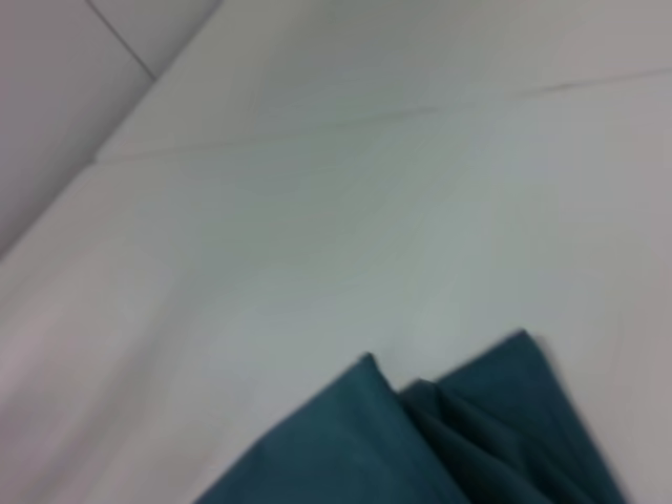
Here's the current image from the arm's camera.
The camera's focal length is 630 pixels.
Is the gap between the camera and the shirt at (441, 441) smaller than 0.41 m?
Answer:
Yes.
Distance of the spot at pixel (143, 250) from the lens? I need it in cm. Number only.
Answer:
64.9
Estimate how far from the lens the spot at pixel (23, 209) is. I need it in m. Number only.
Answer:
0.931
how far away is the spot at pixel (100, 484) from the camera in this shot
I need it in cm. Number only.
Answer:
44.1
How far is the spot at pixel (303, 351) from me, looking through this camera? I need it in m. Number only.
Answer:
0.419
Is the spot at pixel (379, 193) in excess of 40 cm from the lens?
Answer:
Yes.
